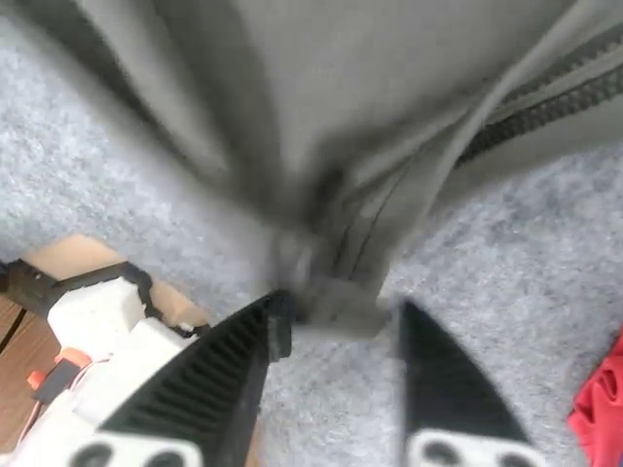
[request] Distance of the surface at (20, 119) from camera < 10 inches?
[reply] Yes.
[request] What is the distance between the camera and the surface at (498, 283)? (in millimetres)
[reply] The surface at (498, 283) has a depth from the camera of 162 millimetres.
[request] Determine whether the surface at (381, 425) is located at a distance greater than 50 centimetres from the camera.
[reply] No.
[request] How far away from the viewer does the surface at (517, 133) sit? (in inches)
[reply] The surface at (517, 133) has a depth from the camera of 4.9 inches.
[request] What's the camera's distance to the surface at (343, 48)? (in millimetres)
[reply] Seen from the camera, the surface at (343, 48) lies at a depth of 128 millimetres.
